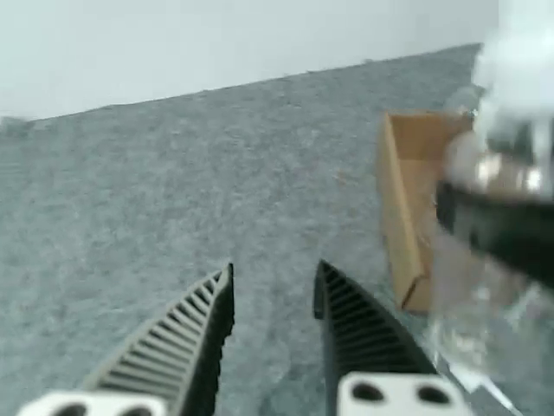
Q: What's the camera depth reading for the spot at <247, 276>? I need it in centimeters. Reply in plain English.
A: 27.0 cm, roughly.
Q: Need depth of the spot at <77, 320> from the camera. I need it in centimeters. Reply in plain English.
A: Roughly 26.4 cm.
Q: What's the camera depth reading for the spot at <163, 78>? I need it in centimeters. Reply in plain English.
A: Its depth is about 40.9 cm.
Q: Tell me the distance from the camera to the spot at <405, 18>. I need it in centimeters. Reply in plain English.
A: Approximately 41.0 cm.
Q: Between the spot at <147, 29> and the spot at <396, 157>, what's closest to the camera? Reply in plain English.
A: It looks like the spot at <396, 157> is nearer.
